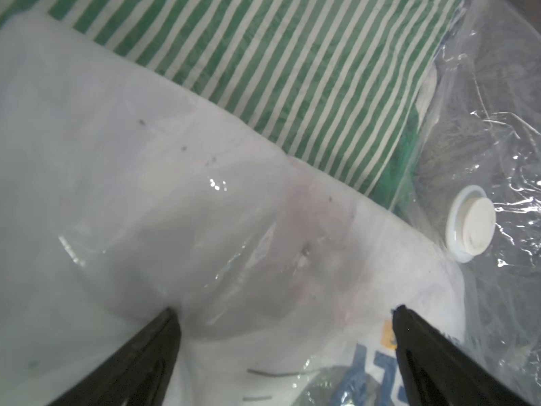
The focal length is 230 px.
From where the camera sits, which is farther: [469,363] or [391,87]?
[391,87]

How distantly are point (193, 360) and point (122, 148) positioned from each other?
0.09m

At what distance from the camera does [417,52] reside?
0.499 ft

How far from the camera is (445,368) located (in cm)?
6.7

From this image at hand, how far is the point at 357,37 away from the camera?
13.5 cm

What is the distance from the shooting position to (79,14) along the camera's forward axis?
0.09 metres

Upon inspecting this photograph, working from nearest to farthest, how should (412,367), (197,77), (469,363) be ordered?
1. (469,363)
2. (412,367)
3. (197,77)

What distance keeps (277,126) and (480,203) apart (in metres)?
0.15

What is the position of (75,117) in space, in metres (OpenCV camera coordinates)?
(-0.069, -0.029, 0.083)

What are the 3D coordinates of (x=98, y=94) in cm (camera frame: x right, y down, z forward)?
(-6.3, -3.7, 8.5)

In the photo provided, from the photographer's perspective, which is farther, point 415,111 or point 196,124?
point 415,111

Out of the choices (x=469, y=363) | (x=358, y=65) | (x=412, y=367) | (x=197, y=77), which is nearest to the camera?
(x=469, y=363)

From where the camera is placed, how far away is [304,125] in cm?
13.0

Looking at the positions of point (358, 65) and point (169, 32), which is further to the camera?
point (358, 65)

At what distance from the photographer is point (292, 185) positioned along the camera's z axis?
0.11 meters

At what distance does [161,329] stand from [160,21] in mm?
119

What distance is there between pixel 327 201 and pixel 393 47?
11.2 centimetres

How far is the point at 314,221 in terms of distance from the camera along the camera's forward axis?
113 mm

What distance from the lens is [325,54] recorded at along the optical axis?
0.424 ft

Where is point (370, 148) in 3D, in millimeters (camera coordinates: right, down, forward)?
(66, -34, 146)

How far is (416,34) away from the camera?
0.15 metres

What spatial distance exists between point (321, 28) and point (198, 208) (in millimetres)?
116

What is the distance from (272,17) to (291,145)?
0.06 m
